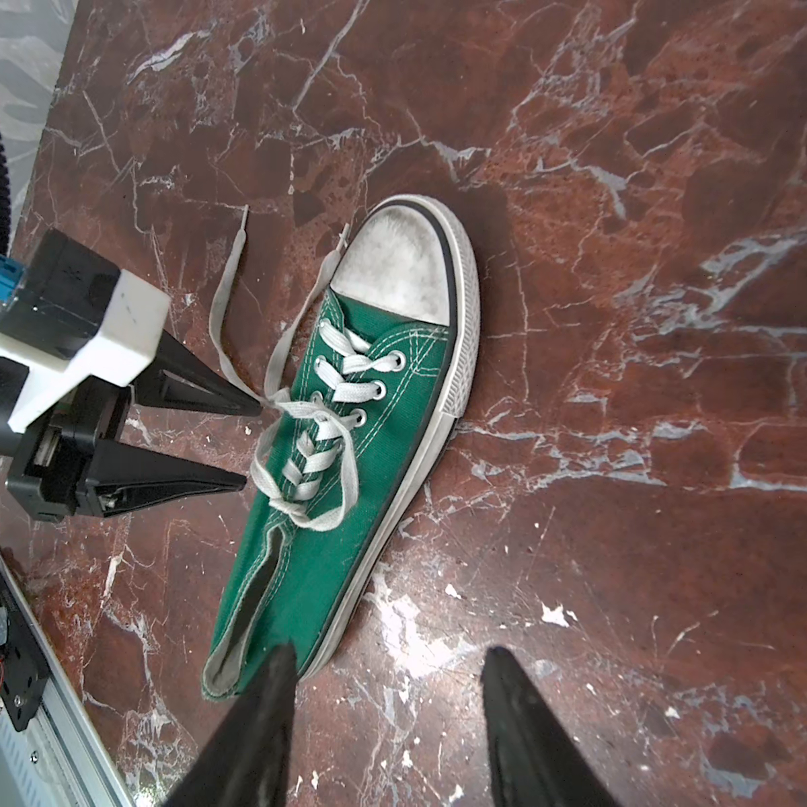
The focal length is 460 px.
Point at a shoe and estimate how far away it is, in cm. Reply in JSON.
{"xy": [374, 401], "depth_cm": 22.8}
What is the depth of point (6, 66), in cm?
54.1
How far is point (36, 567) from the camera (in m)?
0.463
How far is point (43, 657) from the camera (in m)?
0.437
